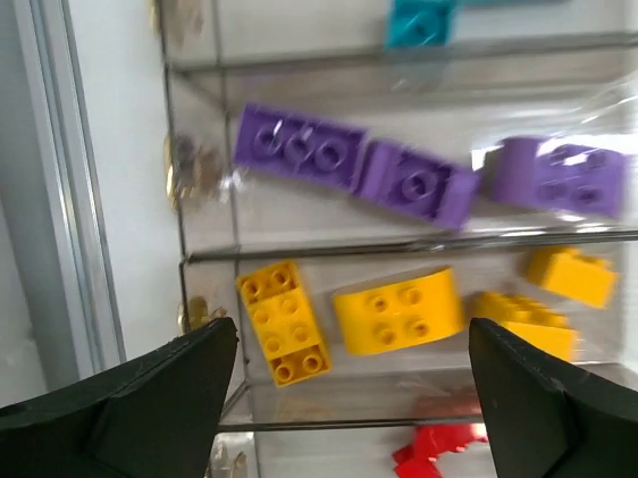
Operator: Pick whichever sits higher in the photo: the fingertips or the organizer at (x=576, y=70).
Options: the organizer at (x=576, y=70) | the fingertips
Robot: the organizer at (x=576, y=70)
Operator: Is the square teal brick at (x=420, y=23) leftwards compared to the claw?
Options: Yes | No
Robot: No
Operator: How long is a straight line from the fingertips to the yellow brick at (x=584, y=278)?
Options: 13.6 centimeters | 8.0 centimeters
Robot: 13.6 centimeters
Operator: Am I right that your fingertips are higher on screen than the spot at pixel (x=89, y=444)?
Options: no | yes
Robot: yes
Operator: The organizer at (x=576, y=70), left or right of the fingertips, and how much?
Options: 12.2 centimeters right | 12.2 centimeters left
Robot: 12.2 centimeters right
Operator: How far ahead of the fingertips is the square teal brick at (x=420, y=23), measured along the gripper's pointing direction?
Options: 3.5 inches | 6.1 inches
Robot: 6.1 inches
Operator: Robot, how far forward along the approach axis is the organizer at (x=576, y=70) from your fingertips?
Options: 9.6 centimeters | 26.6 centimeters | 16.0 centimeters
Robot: 16.0 centimeters
